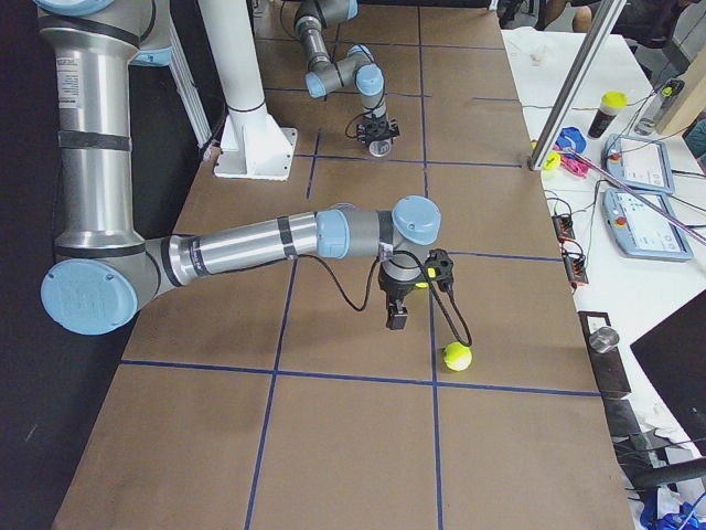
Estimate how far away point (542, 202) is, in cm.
135.2
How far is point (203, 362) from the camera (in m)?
1.035
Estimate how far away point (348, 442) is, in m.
0.930
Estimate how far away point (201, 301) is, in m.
1.137
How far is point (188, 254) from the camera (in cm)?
72.3
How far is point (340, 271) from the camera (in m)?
1.192
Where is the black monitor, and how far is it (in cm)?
(673, 351), 88.1 cm
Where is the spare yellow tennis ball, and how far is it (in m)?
(552, 161), 1.552 m
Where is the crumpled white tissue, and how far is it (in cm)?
(531, 46), 210.7 cm
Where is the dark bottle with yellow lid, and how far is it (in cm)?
(611, 102), 155.9 cm
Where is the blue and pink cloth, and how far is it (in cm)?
(573, 138), 167.8 cm
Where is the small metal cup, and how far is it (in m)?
(602, 340), 1.076 m
